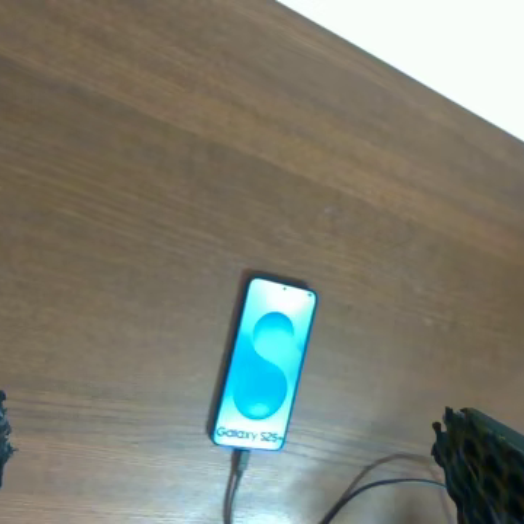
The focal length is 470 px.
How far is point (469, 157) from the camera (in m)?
0.551
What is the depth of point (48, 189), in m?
0.373
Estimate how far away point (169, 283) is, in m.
0.414
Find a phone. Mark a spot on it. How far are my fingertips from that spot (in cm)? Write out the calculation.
Where the fingertips would meet: at (228, 430), depth ≈ 9.5 cm
Phone: at (278, 307), depth ≈ 44.6 cm
Ahead = object depth − fingertip depth = 44.6 − 9.5 = 35.1 cm
Right of the fingertips ≈ 4.4 cm
Down from the fingertips ≈ 0.8 cm
Distance = √(ahead² + right² + down²) = √(35.1² + 4.4² + 0.8²) = 35.4 cm
